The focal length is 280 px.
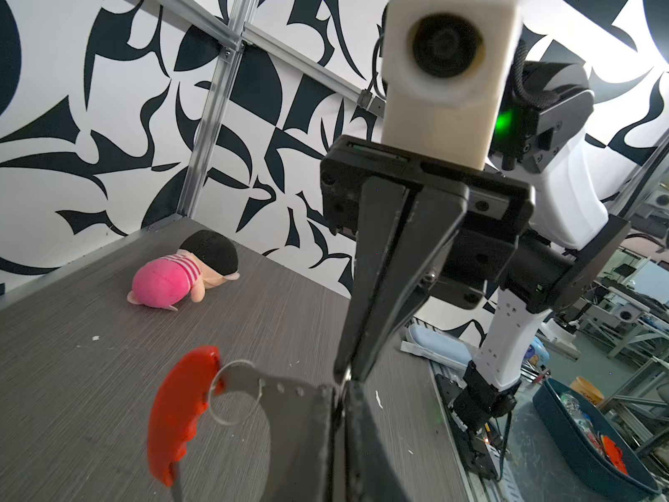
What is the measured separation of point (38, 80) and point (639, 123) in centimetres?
114.0

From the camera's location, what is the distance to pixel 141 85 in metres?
0.47

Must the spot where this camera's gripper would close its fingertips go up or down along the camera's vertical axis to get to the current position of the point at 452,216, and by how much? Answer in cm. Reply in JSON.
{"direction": "up", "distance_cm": 6.1}

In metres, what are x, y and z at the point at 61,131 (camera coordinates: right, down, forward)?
(-0.372, -0.153, 0.380)

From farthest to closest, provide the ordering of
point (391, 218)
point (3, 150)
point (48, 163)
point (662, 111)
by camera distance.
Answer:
point (662, 111) > point (48, 163) > point (3, 150) > point (391, 218)

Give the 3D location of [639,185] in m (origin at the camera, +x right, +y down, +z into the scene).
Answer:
(0.763, -0.152, 0.686)

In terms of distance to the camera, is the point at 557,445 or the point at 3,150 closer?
the point at 3,150

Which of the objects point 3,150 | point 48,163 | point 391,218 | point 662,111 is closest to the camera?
point 391,218

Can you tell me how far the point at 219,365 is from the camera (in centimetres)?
13.1

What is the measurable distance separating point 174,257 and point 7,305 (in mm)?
200

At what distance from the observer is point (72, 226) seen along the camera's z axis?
465mm

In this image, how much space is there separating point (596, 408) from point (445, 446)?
1.890ft

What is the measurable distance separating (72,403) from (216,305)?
0.24 metres

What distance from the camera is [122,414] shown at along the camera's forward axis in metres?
0.34

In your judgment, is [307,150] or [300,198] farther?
[300,198]

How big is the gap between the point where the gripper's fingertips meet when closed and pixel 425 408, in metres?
0.57

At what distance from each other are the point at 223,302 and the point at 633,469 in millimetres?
982

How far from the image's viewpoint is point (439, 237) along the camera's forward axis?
110mm

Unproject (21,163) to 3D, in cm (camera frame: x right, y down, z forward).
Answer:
(-39.3, -10.3, 35.3)

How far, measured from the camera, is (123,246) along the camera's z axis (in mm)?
578

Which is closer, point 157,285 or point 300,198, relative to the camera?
point 157,285

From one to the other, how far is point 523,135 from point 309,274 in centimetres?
70.7

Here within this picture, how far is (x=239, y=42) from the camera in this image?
635 mm

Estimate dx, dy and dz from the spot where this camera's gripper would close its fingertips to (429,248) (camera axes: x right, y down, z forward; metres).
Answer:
(0.037, -0.048, 0.013)

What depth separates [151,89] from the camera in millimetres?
496

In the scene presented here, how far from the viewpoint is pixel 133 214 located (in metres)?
0.60

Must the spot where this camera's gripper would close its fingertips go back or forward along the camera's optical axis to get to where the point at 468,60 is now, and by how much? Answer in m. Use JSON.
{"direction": "back", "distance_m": 0.019}
